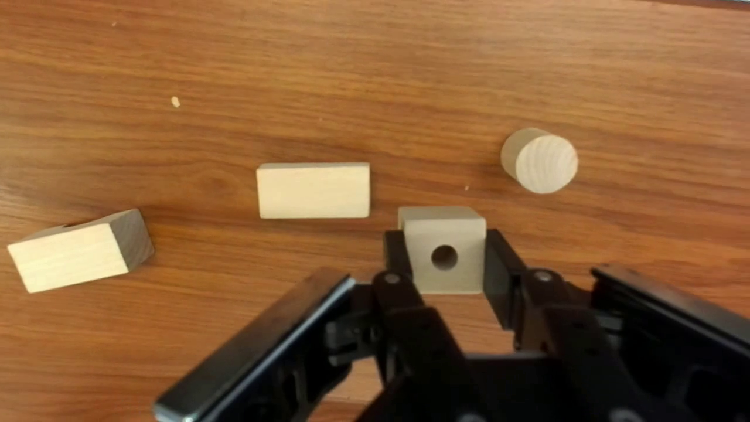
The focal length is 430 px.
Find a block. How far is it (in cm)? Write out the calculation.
Location: (68, 255)
Edge pixels: (75, 226), (88, 280)
Span in pixels = √((88 - 75)² + (280 - 226)²) = 56 px
Real span ≈ 3.1 cm
Depth = focal length · real span / span in pixels = 430 · 3.1 / 56 = 23.8 cm
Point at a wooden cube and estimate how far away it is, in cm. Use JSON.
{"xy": [443, 229], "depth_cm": 16.6}
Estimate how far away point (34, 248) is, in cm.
23.5
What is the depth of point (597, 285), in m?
0.124
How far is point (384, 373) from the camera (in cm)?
11.4
